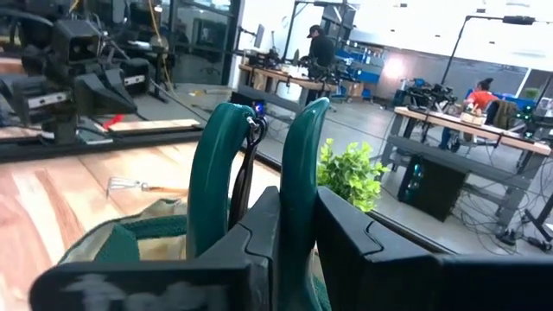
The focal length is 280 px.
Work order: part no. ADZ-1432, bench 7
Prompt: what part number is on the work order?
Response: The part number is ADZ-1432.

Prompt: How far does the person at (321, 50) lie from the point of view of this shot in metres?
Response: 3.76 m.

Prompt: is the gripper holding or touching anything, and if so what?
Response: a green bag handle

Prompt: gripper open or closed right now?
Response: It's closed, with the fingers pinched together around something thin.

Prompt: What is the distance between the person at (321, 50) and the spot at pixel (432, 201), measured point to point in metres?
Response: 2.33 m.

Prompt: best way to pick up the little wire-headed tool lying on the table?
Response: by its handle, not the wires

